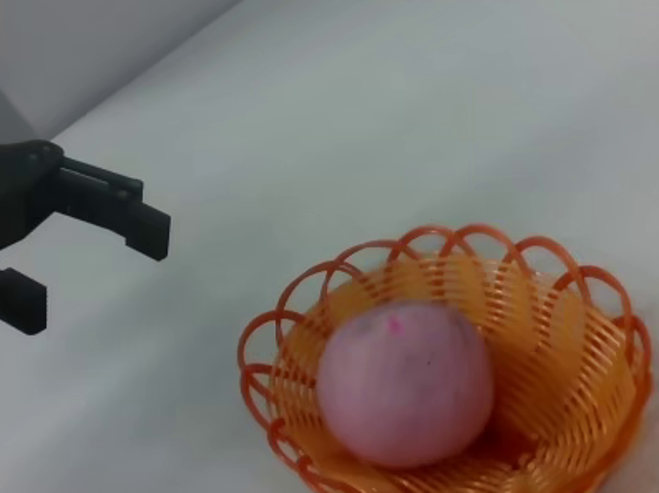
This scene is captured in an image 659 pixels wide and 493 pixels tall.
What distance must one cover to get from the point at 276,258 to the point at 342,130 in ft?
0.355

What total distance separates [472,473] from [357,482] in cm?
4.3

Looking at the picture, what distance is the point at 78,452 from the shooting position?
0.494 meters

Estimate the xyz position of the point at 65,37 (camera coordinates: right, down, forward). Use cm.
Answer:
(-20.4, -16.2, 78.2)

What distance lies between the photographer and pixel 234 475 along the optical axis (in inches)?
16.84

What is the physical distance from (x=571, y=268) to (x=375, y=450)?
0.098m

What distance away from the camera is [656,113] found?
0.473 meters

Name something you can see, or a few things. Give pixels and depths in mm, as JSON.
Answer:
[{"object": "peach", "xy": [407, 384], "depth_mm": 355}, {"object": "basket", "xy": [581, 405], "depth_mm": 351}]

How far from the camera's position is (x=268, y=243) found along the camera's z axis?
0.552 meters

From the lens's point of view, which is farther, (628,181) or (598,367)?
(628,181)

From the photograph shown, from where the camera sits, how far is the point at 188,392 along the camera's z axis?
1.597 feet

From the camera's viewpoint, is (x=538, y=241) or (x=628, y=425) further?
(x=538, y=241)

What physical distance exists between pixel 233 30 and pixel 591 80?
375 millimetres

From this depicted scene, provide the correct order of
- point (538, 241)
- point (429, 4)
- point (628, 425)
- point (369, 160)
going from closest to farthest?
point (628, 425) → point (538, 241) → point (369, 160) → point (429, 4)

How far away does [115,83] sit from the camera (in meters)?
0.825

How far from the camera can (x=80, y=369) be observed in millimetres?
549

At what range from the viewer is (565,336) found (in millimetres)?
368

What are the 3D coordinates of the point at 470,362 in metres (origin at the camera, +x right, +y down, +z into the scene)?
(0.051, 0.042, 0.364)
